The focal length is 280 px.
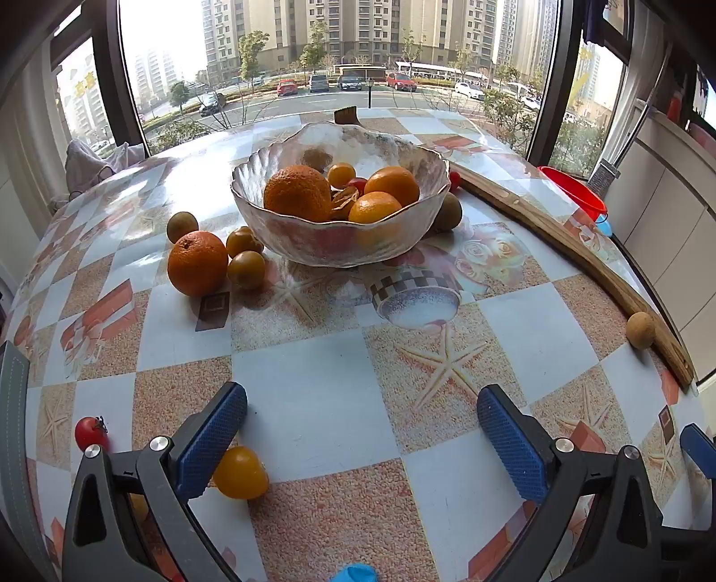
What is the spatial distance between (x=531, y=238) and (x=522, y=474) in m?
0.176

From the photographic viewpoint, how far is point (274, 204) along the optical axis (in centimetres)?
11.5

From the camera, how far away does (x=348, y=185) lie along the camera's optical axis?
177mm

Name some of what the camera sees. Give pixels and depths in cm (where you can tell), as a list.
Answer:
- glass bowl (287,242)
- long wooden board (582,264): 15.7 cm
- red cherry tomato (90,432)
- yellow tomato (242,472): 7.9 cm

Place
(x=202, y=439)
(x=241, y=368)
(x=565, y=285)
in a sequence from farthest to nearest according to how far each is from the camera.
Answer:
(x=565, y=285)
(x=241, y=368)
(x=202, y=439)

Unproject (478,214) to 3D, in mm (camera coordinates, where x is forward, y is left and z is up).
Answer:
(194, -92, 72)

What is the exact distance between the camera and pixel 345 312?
14.0cm

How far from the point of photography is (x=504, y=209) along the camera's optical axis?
193 mm

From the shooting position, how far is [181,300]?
144 millimetres

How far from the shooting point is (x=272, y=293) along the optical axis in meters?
0.147

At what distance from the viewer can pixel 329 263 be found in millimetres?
134

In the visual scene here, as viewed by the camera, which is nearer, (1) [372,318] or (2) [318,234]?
(2) [318,234]

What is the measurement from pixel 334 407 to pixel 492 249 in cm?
14.2

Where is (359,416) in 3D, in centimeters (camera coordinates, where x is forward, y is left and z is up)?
(10.9, 0.1, -4.6)

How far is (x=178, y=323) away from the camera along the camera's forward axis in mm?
135

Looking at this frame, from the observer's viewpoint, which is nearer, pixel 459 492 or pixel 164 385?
pixel 459 492

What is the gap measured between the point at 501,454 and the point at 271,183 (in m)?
0.149

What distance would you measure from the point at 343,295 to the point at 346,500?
0.329 feet
